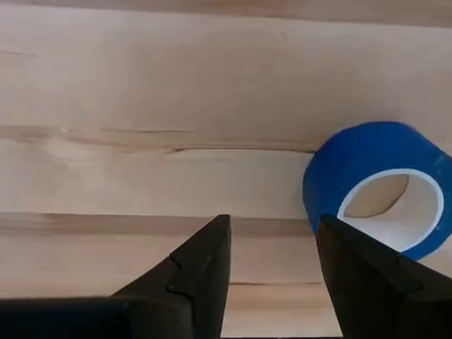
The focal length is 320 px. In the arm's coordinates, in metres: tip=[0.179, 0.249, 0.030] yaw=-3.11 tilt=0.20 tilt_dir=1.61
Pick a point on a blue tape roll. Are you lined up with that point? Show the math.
Blue tape roll: pixel (376, 150)
Where the gripper would land: (271, 163)
Gap right in the picture ≈ 0.039 m
Gap up in the picture ≈ 0.017 m
Picture right, in the arm's axes = (cos(yaw), sin(yaw)) = (cos(-3.11), sin(-3.11)) = (-1.000, -0.032)
Picture up, in the arm's axes = (-sin(yaw), cos(yaw)) = (0.032, -1.000)
Move = gap right * picture right + gap up * picture up = 0.039 * (-1.000, -0.032) + 0.017 * (0.032, -1.000) = (-0.038, -0.018) m
New position = tip + move = (0.179, 0.249) + (-0.038, -0.018) = (0.141, 0.231) m
Distance to move = sqrt((-0.038)^2 + (-0.018)^2) = 0.042 m
Lined up (within 0.02 m)? 0.042 >= 0.02, so no
